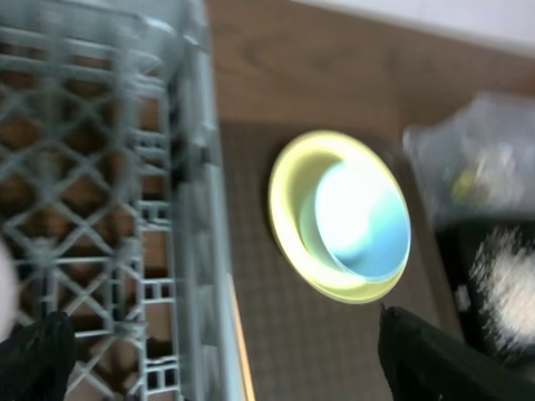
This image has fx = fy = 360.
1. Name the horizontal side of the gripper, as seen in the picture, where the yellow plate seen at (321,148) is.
right
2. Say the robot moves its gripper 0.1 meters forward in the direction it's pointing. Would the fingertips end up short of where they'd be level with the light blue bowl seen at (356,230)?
yes
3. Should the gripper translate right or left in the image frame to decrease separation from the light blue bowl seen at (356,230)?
right
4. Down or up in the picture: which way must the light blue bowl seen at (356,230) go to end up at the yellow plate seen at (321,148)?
up
